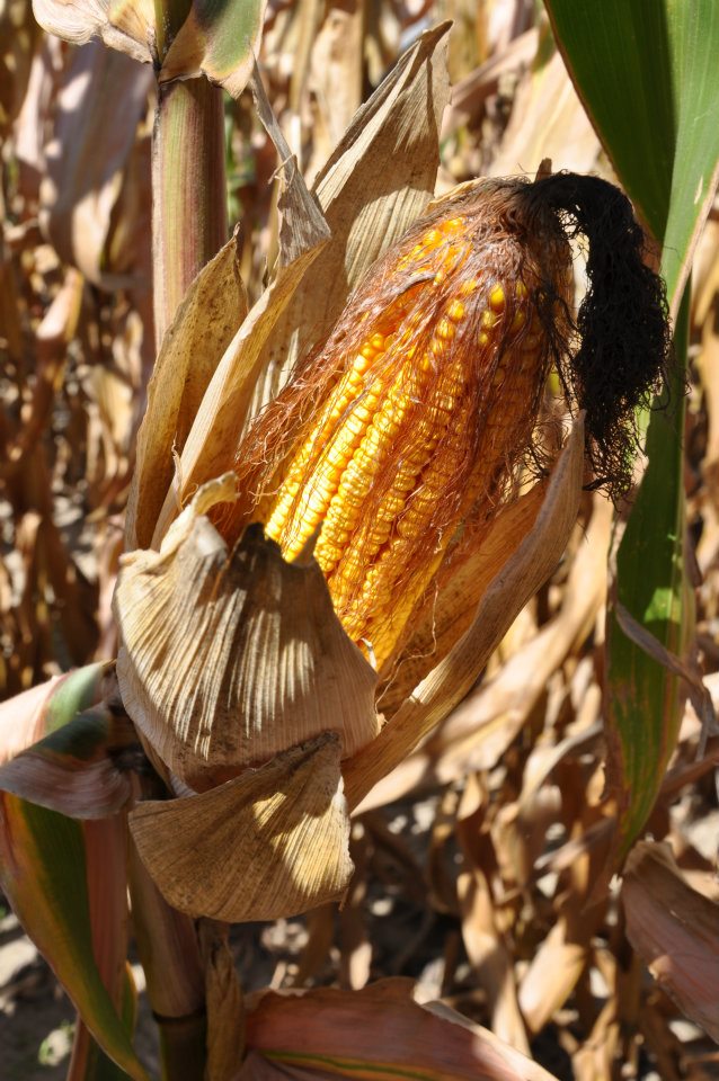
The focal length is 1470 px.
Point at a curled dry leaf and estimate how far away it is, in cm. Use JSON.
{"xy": [326, 253], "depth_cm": 42.1}
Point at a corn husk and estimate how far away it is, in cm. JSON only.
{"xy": [233, 652], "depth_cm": 34.3}
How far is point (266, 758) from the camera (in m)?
0.363
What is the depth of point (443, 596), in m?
0.412
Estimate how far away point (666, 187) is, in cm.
43.5
